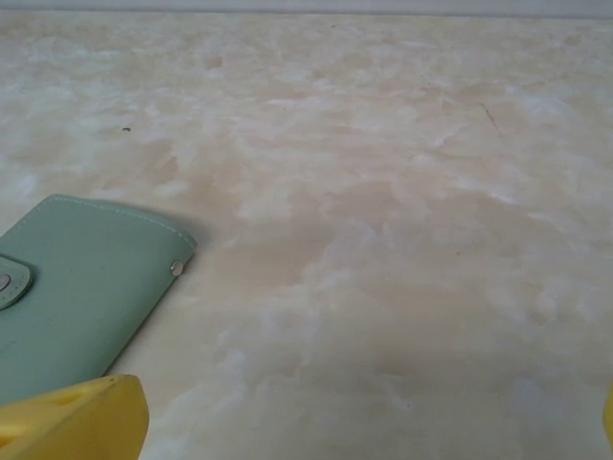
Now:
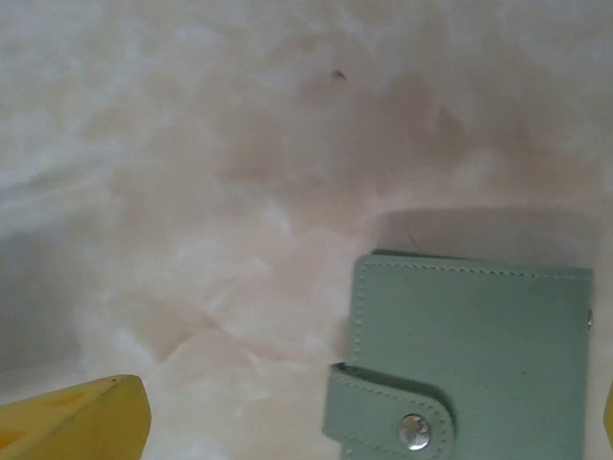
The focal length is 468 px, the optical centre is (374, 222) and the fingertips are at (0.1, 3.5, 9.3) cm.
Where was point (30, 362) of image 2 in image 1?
out of view
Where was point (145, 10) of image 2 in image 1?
[40, 74]
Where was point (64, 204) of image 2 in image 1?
out of view
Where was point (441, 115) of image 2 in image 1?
[170, 160]
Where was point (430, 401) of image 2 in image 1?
[24, 269]
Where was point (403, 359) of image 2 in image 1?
[30, 249]
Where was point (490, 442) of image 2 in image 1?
[46, 305]
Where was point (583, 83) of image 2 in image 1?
[257, 165]
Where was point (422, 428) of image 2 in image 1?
[5, 282]
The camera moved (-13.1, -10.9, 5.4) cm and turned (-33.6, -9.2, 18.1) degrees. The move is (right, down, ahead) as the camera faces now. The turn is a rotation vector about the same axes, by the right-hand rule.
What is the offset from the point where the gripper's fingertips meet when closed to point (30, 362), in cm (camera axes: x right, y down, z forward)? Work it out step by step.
In image 1: out of view, so can't triangulate
Estimated depth: about 21.3 cm
Right of the camera: about -15.9 cm
Down from the camera: about 6.5 cm
From the fingertips = (right, down, depth) - fingertips = (-15.9, 6.5, 21.3) - (0.1, 3.5, 9.3) = (-16.0, 3.0, 12.0) cm
Would closing now pinch that exact spot? no
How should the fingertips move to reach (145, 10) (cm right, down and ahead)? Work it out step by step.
In image 1: (40, 74)
Lens distortion: small
With the camera's turn undone = (40, 74) rotated by (33.6, 9.2, -18.1) degrees = (-32, -139)
Disparity in x = -32 - 145 = -177 px
Pixels from centre = -32 - 374 = -406 px
Depth = (focal length * move right - pixels from centre * move ahead) / disparity = (468 * (-13.1) - (-406) * 5.4) / (-177) = (-6130.8 - (-2192.4)) / (-177) = -3938.4 / (-177) = 22.3 cm
Right of the camera: about -11.1 cm
Down from the camera: about -10.2 cm
From the fingertips = (right, down, depth) - fingertips = (-11.1, -10.2, 22.3) - (0.1, 3.5, 9.3) = (-11.2, -13.7, 13.0) cm
Would closing now pinch that exact spot? no
